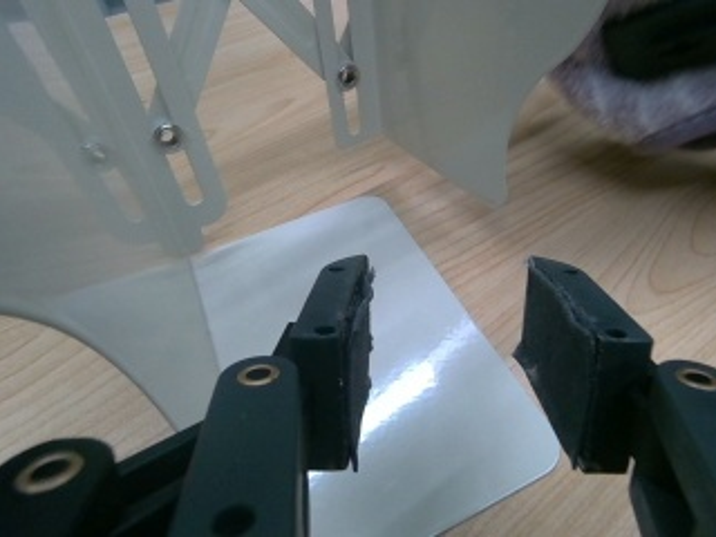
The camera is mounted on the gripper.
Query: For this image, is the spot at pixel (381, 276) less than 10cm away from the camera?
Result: No.
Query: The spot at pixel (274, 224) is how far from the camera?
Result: 21.6cm.
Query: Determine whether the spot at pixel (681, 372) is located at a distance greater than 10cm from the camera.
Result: No.
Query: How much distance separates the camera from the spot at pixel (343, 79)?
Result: 20.5cm.
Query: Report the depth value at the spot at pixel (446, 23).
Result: 17.3cm.
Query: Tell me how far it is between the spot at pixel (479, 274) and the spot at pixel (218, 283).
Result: 10.1cm.
